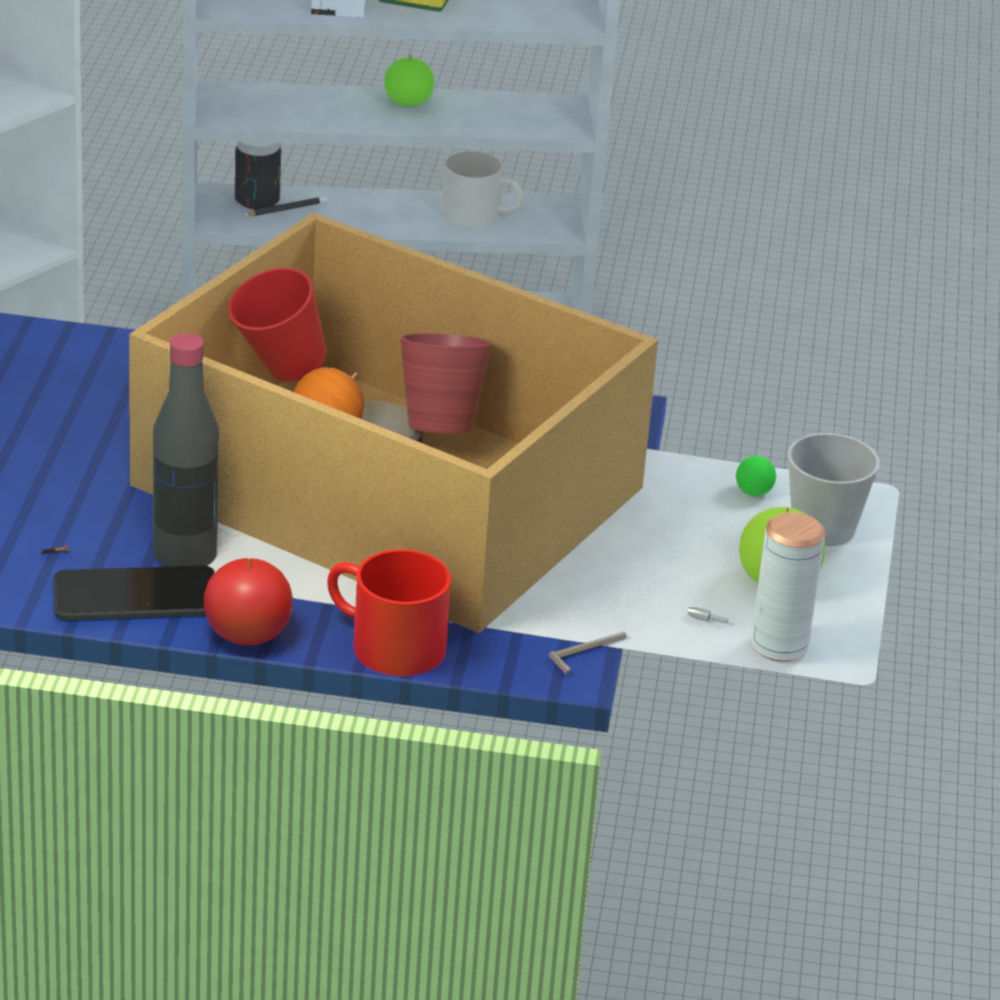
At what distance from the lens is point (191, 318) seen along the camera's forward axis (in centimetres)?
301.8

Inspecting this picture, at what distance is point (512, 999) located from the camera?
2.599 m

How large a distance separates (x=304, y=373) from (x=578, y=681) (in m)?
0.453

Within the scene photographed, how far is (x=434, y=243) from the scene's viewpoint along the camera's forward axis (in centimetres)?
457.8

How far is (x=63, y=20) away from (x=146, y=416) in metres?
0.979

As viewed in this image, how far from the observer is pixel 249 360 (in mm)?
3141

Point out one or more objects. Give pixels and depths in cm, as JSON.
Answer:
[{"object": "mug", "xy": [397, 610], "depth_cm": 278.3}]

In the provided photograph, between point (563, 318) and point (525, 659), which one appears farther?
point (563, 318)

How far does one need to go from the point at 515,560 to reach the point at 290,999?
0.485m

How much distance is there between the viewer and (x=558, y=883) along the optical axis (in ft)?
8.280

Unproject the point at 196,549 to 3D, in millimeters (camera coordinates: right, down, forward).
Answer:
(-281, 46, 2924)

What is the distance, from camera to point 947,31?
5710mm

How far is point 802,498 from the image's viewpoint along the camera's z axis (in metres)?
3.009

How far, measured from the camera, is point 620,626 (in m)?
2.905

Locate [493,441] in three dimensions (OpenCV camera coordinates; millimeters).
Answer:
(-6, -58, 3146)

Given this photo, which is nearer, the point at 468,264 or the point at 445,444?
the point at 445,444

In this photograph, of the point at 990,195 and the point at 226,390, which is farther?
the point at 990,195

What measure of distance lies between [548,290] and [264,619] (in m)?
2.104
